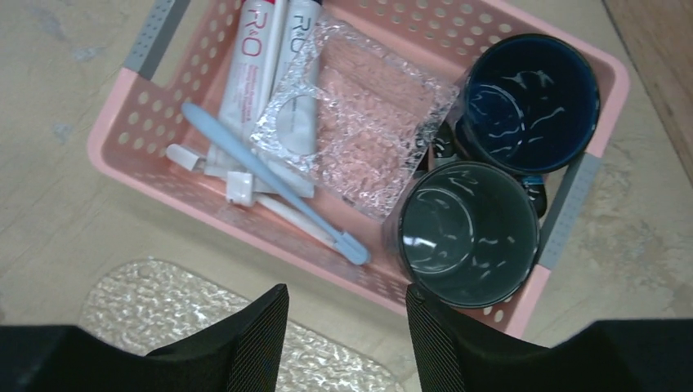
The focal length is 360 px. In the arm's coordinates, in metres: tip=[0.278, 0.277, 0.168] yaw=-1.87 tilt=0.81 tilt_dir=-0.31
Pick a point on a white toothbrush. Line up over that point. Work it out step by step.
White toothbrush: pixel (282, 212)
Spot straight below the gripper: (345, 261)
Gap right in the image ≈ -0.050 m
Gap up in the image ≈ 0.038 m
Image right, in the arm's axes = (cos(yaw), sin(yaw)) = (cos(-1.87), sin(-1.87)) = (-0.295, -0.956)
Image up, in the arm's axes = (-sin(yaw), cos(yaw)) = (0.956, -0.295)
Move = gap right * image right + gap up * image up = -0.050 * (-0.295, -0.956) + 0.038 * (0.956, -0.295) = (0.051, 0.037) m
Goal = tip + move = (0.278, 0.277) + (0.051, 0.037) = (0.329, 0.314) m
Length of the move = sqrt(0.051^2 + 0.037^2) = 0.063 m
Lined up already (within 0.02 m)? 0.063 >= 0.02, so no
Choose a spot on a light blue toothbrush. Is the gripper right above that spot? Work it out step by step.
Light blue toothbrush: pixel (270, 180)
Spot straight below the gripper: (345, 261)
Gap right in the image ≈ -0.057 m
Gap up in the image ≈ 0.061 m
Image right, in the arm's axes = (cos(yaw), sin(yaw)) = (cos(-1.87), sin(-1.87)) = (-0.295, -0.956)
Image up, in the arm's axes = (-sin(yaw), cos(yaw)) = (0.956, -0.295)
Move = gap right * image right + gap up * image up = -0.057 * (-0.295, -0.956) + 0.061 * (0.956, -0.295) = (0.075, 0.036) m
Goal = tip + move = (0.278, 0.277) + (0.075, 0.036) = (0.353, 0.313) m
Length of the move = sqrt(0.075^2 + 0.036^2) = 0.083 m
Lined up (within 0.02 m)? 0.083 >= 0.02, so no
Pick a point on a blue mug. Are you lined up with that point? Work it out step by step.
Blue mug: pixel (527, 99)
Spot straight below the gripper: (345, 261)
Gap right in the image ≈ 0.139 m
Gap up in the image ≈ 0.121 m
Image right, in the arm's axes = (cos(yaw), sin(yaw)) = (cos(-1.87), sin(-1.87)) = (-0.295, -0.956)
Image up, in the arm's axes = (-sin(yaw), cos(yaw)) = (0.956, -0.295)
Move = gap right * image right + gap up * image up = 0.139 * (-0.295, -0.956) + 0.121 * (0.956, -0.295) = (0.075, -0.169) m
Goal = tip + move = (0.278, 0.277) + (0.075, -0.169) = (0.353, 0.108) m
Length of the move = sqrt(0.075^2 + (-0.169)^2) = 0.185 m
Lined up (within 0.02 m)? 0.185 >= 0.02, so no
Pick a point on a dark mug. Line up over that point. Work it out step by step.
Dark mug: pixel (468, 232)
Spot straight below the gripper: (345, 261)
Gap right in the image ≈ 0.099 m
Gap up in the image ≈ 0.020 m
Image right, in the arm's axes = (cos(yaw), sin(yaw)) = (cos(-1.87), sin(-1.87)) = (-0.295, -0.956)
Image up, in the arm's axes = (-sin(yaw), cos(yaw)) = (0.956, -0.295)
Move = gap right * image right + gap up * image up = 0.099 * (-0.295, -0.956) + 0.020 * (0.956, -0.295) = (-0.010, -0.101) m
Goal = tip + move = (0.278, 0.277) + (-0.010, -0.101) = (0.268, 0.176) m
Length of the move = sqrt((-0.010)^2 + (-0.101)^2) = 0.101 m
Lined up already (within 0.02 m)? 0.101 >= 0.02, so no
